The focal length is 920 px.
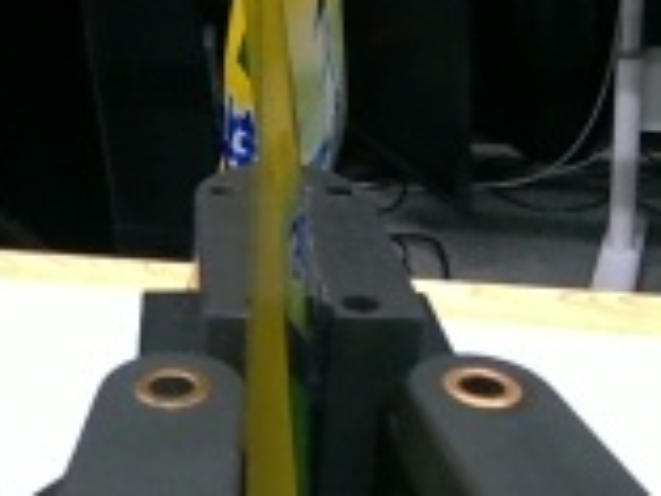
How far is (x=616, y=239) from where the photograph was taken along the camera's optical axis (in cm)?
168.3

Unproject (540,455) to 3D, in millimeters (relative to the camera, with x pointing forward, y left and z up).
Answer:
(68, -14, -14)

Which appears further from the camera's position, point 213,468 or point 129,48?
point 129,48

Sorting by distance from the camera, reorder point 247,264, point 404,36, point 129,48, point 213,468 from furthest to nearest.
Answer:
1. point 404,36
2. point 129,48
3. point 247,264
4. point 213,468

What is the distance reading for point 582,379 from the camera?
41.8cm

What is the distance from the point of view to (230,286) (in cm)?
8.8

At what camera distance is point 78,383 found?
0.439 meters

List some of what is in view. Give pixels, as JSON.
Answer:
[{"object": "pouch", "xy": [273, 19]}]

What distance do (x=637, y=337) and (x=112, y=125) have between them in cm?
110.0

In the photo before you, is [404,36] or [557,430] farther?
[404,36]

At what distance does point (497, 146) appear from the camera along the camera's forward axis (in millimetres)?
2056

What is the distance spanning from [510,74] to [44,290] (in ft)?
5.212

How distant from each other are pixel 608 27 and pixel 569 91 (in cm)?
14.6

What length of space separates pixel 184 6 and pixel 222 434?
148.6 centimetres

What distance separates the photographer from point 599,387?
411 mm

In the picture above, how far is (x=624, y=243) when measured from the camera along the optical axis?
168.2 cm

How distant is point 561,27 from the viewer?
1899mm

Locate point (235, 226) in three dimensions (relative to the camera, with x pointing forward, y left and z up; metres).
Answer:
(0.099, 0.011, 0.002)
